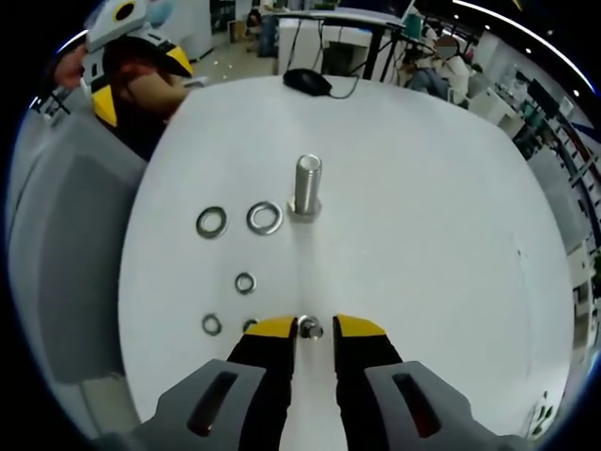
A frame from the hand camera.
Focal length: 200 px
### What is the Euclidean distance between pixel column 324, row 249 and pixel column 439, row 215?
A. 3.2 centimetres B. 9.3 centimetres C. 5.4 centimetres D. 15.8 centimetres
D

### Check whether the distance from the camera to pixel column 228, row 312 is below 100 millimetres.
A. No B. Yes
A

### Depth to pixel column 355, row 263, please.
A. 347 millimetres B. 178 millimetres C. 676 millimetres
B

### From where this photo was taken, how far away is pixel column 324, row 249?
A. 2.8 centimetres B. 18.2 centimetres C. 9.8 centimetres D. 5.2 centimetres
B

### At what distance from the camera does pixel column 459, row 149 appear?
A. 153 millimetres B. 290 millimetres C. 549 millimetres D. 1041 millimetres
B

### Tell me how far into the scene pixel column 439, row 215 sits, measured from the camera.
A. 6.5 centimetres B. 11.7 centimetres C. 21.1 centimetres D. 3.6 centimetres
C

